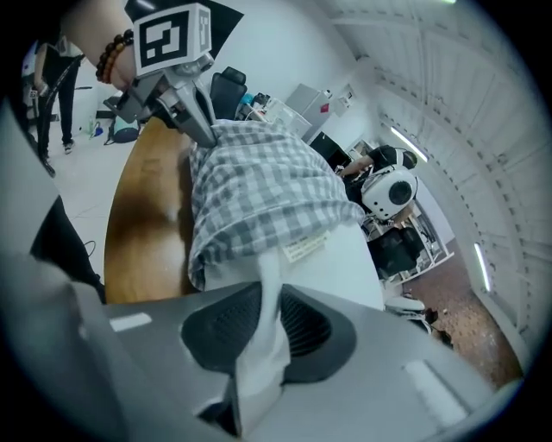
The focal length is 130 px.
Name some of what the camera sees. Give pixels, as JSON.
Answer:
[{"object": "pillow", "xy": [267, 186]}]

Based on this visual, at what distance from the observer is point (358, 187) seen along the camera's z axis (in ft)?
3.533

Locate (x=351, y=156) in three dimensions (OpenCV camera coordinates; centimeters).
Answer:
(123.8, -94.5, 185.1)

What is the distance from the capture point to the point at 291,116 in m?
1.203

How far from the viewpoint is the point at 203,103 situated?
6.58 inches

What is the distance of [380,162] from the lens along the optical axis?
95.8 cm

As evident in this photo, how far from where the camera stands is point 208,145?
0.176 m

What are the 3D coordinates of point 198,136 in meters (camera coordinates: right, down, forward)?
(-0.108, -0.113, 0.159)

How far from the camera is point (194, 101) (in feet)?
0.427

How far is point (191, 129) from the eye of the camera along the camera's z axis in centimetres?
14.7

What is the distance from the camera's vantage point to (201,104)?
16.8 centimetres
